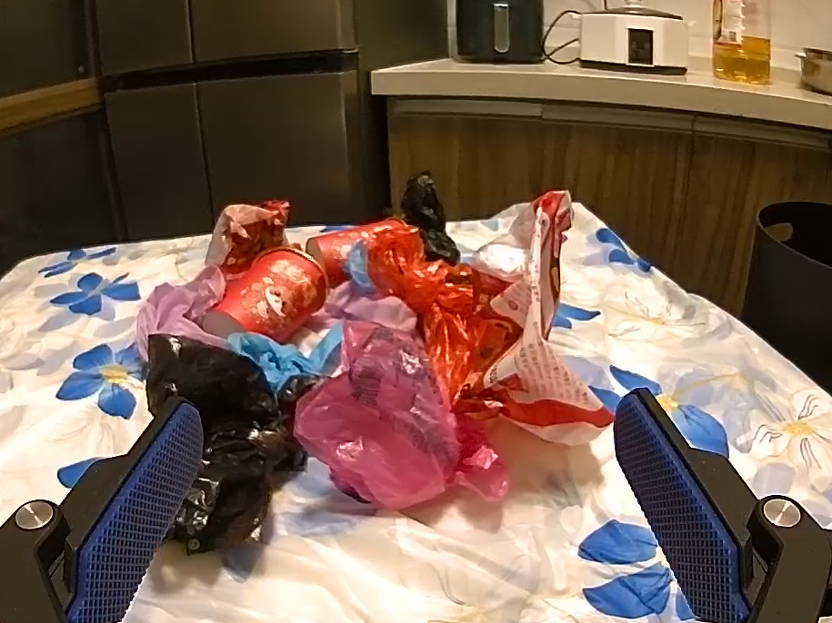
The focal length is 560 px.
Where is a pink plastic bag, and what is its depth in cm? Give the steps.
Location: (394, 430)
Edges: (327, 472), (443, 396)
Size in pixels = sqrt((443 - 327)**2 + (472 - 396)**2) = 139 px
True size ~ 6.7 cm
Depth = focal length * true size / size in pixels = 560 * 6.7 / 139 = 27.0 cm
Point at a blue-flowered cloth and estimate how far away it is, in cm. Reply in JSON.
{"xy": [325, 593], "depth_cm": 21.3}
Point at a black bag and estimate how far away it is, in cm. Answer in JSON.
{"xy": [225, 430], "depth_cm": 26.5}
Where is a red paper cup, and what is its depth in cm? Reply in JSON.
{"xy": [271, 293], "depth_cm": 38.4}
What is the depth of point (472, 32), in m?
1.264
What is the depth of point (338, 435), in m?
0.252
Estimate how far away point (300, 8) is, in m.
0.953
